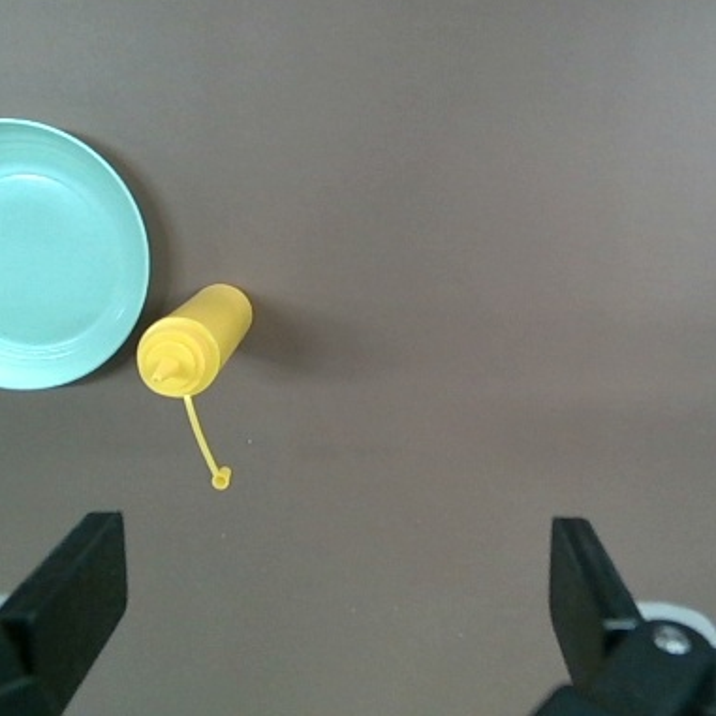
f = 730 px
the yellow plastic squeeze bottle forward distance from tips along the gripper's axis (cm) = 25.2
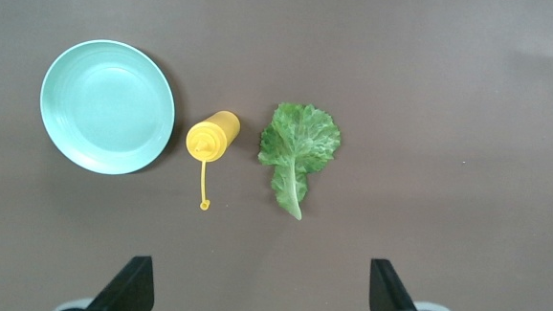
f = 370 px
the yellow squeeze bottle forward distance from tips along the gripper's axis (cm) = 26.7
